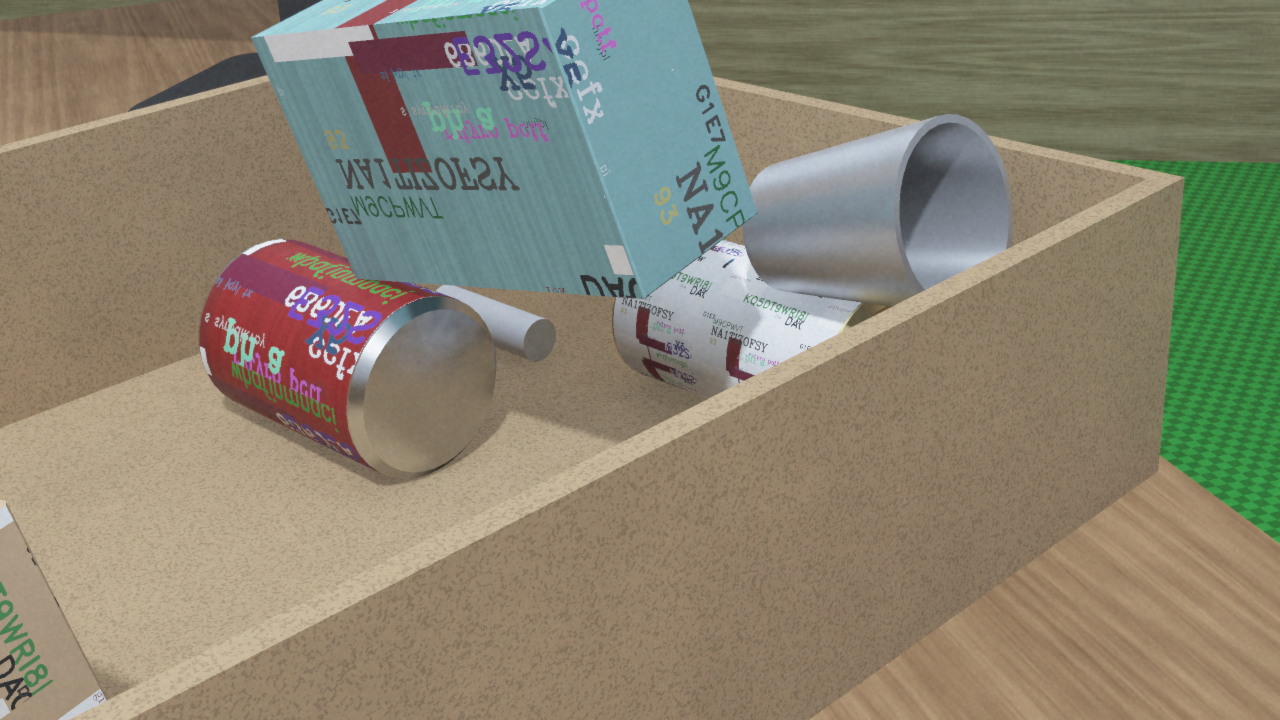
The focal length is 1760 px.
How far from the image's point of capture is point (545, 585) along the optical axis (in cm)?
44.3

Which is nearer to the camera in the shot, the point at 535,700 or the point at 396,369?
the point at 535,700

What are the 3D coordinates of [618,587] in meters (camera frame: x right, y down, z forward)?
(-0.006, 0.060, 0.464)

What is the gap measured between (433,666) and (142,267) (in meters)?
0.420

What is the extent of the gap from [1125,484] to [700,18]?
238.2 centimetres

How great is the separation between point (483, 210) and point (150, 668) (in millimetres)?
191

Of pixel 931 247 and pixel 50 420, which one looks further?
pixel 50 420

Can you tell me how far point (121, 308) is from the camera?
785 mm

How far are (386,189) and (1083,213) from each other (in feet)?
0.819

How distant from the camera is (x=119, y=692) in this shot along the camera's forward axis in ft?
1.882

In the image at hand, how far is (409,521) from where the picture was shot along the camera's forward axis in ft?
2.192

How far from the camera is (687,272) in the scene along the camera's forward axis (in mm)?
724

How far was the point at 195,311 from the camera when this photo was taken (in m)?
0.813

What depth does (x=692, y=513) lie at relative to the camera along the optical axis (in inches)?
18.84

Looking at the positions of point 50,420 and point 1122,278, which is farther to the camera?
point 50,420

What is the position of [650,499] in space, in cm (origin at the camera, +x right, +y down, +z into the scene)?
(0.3, 3.7, 46.4)

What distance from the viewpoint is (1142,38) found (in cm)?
284.4
